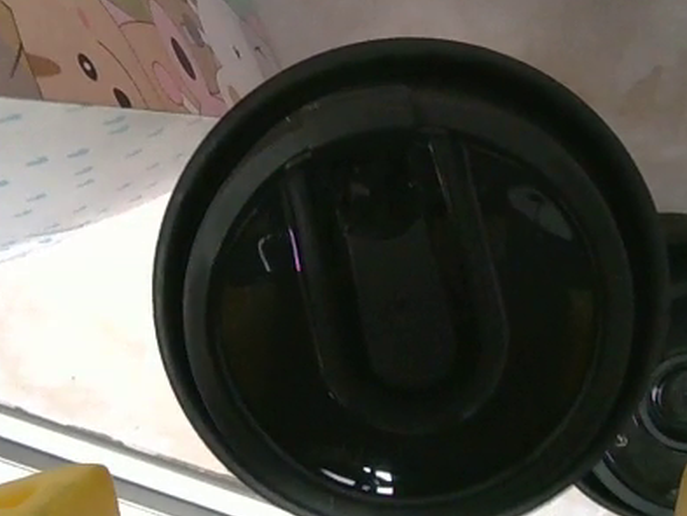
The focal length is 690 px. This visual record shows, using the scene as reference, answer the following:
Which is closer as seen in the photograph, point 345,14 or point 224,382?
point 224,382

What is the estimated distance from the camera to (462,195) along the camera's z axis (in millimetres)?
102

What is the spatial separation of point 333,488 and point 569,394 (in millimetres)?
41

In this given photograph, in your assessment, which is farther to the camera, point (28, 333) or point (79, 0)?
point (28, 333)

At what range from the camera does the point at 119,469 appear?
25.8cm

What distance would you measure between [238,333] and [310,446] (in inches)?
0.87

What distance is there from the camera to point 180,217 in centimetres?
11.1

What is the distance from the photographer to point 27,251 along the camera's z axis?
24.6 centimetres

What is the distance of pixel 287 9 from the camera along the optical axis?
0.724 ft

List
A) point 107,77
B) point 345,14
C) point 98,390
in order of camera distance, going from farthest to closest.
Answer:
1. point 98,390
2. point 345,14
3. point 107,77

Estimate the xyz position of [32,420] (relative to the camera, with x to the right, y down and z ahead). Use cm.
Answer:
(-11.3, 5.9, 25.9)

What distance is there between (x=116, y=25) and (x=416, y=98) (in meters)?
0.049

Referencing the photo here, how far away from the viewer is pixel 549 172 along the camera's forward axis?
0.331 ft

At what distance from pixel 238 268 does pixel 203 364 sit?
0.055 feet

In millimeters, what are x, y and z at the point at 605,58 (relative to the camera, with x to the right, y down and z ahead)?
(82, -62, 208)

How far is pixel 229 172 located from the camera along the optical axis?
0.112 m

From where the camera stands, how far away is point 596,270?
10.4 cm

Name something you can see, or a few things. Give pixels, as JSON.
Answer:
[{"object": "takeout coffee", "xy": [401, 273]}]
